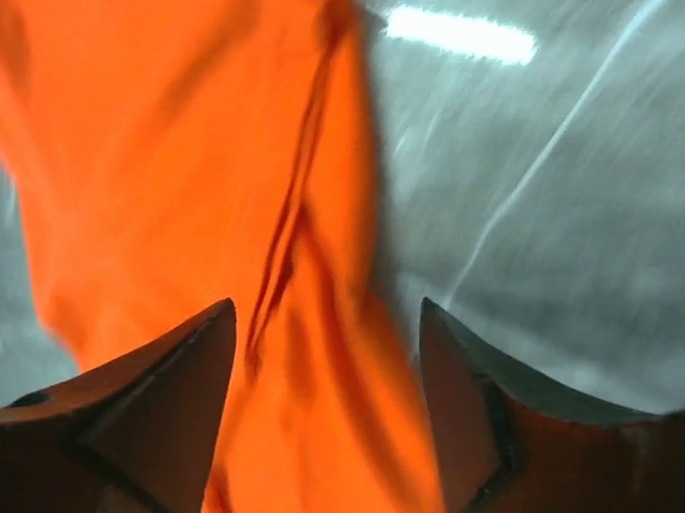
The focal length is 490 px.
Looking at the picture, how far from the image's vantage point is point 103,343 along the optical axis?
0.283 m

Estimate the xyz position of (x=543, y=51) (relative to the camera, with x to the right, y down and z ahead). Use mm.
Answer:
(52, -53, 126)

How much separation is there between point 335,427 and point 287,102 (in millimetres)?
130

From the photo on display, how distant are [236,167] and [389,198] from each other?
6.4 centimetres

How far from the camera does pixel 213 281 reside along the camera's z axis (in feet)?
0.701

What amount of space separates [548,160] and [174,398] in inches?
4.39

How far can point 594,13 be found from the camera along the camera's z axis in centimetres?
11.7

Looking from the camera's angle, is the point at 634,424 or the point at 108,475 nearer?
the point at 634,424

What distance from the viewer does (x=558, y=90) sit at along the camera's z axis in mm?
127

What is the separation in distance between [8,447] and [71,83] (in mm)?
226

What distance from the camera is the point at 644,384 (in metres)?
0.140

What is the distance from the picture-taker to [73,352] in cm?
30.8

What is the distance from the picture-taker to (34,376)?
370 millimetres

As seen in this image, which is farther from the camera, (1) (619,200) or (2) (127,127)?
(2) (127,127)

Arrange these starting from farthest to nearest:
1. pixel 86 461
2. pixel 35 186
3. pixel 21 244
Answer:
pixel 21 244
pixel 35 186
pixel 86 461

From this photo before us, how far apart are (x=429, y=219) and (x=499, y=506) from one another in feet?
0.321

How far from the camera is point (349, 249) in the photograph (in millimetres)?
166

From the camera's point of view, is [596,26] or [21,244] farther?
[21,244]

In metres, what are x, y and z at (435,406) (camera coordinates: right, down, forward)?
(0.023, 0.038, 0.123)

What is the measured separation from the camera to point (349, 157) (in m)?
0.161

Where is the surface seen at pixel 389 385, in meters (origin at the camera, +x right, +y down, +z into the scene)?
(0.017, 0.046, 0.176)

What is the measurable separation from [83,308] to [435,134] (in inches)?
9.09

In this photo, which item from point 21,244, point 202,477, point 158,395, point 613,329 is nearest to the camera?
point 158,395
